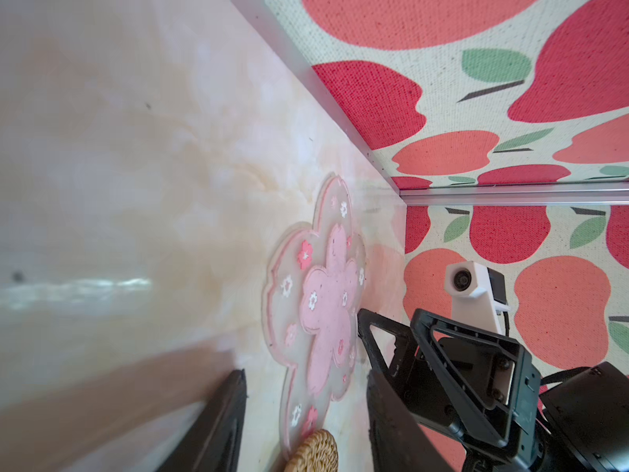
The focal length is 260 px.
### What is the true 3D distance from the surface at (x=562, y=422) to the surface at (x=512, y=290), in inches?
About 14.4 in.

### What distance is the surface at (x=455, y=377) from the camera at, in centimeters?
About 17.7 cm.

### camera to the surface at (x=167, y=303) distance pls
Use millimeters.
About 71 mm.

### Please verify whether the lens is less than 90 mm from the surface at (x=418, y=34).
No.

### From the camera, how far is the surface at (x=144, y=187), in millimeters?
About 63 mm.

